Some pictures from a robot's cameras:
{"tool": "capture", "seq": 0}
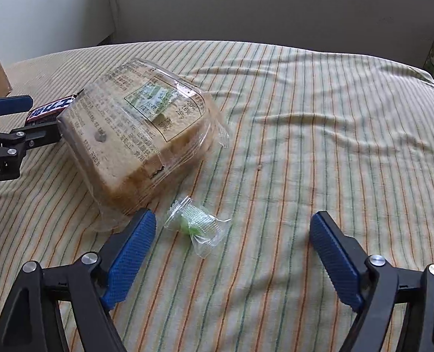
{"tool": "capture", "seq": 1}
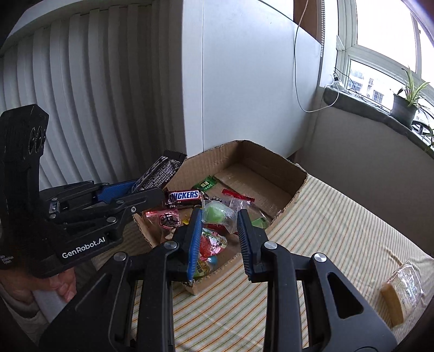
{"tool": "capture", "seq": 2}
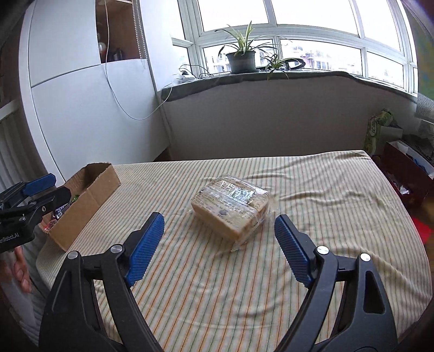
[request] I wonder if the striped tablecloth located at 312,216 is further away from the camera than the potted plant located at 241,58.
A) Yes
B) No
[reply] B
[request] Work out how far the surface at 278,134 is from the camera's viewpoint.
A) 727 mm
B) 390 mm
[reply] A
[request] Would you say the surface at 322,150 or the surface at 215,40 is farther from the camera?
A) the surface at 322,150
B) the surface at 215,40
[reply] B
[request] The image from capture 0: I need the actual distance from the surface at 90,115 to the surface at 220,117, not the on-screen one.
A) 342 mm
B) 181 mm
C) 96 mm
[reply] C
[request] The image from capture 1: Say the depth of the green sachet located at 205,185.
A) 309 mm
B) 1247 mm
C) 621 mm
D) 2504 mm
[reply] A
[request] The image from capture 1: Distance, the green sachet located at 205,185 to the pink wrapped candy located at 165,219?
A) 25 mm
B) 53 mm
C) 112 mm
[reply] C
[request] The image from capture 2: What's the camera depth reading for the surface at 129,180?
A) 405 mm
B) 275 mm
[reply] A
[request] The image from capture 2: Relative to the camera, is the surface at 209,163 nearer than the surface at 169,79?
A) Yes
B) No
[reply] A
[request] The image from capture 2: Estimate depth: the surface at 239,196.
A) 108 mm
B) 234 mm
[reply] B
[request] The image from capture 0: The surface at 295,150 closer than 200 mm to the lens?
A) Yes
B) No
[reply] A
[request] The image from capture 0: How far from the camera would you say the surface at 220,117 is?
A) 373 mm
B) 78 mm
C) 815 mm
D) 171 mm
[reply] D
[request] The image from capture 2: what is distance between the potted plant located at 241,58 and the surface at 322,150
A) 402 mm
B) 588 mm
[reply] B
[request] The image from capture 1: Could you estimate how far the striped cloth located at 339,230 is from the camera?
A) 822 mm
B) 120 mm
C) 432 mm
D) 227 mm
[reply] D
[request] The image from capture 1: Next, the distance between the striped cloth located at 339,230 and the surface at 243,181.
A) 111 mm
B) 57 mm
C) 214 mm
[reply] C
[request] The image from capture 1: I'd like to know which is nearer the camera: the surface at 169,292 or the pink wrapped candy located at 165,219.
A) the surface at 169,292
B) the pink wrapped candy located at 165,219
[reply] A
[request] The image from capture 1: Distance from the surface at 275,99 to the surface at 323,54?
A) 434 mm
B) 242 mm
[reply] A
